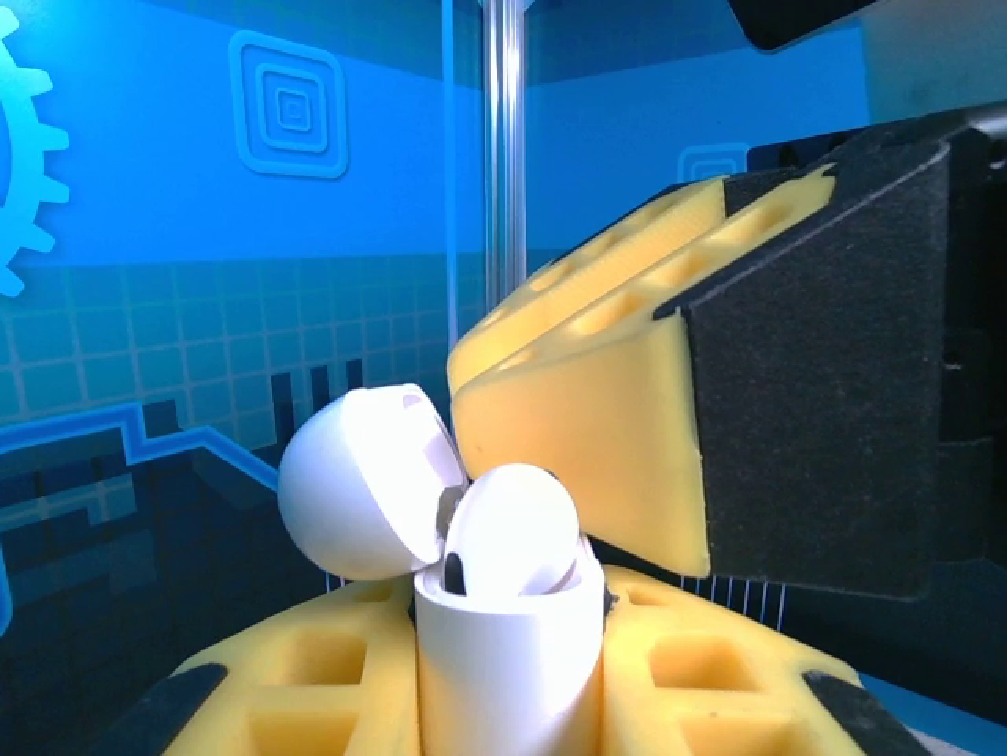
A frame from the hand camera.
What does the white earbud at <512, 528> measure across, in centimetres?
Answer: ~1.5 cm
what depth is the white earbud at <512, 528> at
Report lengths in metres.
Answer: ~0.067 m
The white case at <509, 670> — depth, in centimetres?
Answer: ~6.1 cm
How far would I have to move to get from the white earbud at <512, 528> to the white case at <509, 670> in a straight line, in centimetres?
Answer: ~1.4 cm
